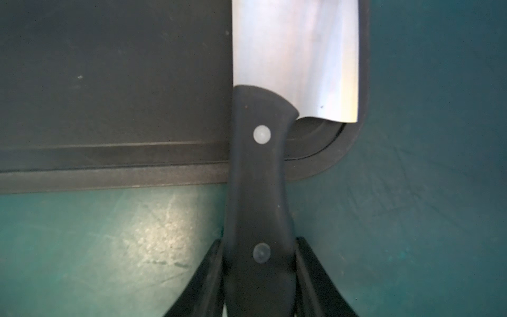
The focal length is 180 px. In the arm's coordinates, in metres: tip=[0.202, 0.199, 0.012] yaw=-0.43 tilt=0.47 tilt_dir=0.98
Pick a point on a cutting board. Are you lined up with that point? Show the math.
Cutting board: at (110, 82)
Going straight down, the gripper lands at: (253, 254)
Offset right in the picture ≈ -0.074 m
Offset up in the picture ≈ 0.084 m
Picture right, in the arm's axes = (cos(yaw), sin(yaw)) = (cos(-0.43), sin(-0.43)) = (0.909, -0.417)
Picture up, in the arm's axes = (-sin(yaw), cos(yaw)) = (0.417, 0.909)
Move = offset right × picture right + offset up × picture up = -0.074 × (0.909, -0.417) + 0.084 × (0.417, 0.909) = (-0.032, 0.107) m
Target = tip + move = (0.202, 0.199) + (-0.032, 0.107) = (0.170, 0.306) m
Distance to move = √((-0.032)² + 0.107²) = 0.112 m
Lined up (within 0.02 m)? 0.112 ≥ 0.02, so no
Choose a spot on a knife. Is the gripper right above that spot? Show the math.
Knife: at (257, 175)
Going straight down, the gripper lands at: (253, 254)
Offset right in the picture ≈ 0.001 m
Offset up in the picture ≈ 0.041 m
Picture right, in the arm's axes = (cos(yaw), sin(yaw)) = (cos(-0.43), sin(-0.43)) = (0.909, -0.417)
Picture up, in the arm's axes = (-sin(yaw), cos(yaw)) = (0.417, 0.909)
Move = offset right × picture right + offset up × picture up = 0.001 × (0.909, -0.417) + 0.041 × (0.417, 0.909) = (0.018, 0.037) m
Target = tip + move = (0.202, 0.199) + (0.018, 0.037) = (0.220, 0.236) m
Distance to move = √(0.018² + 0.037²) = 0.041 m
Lined up (within 0.02 m)? 0.041 ≥ 0.02, so no
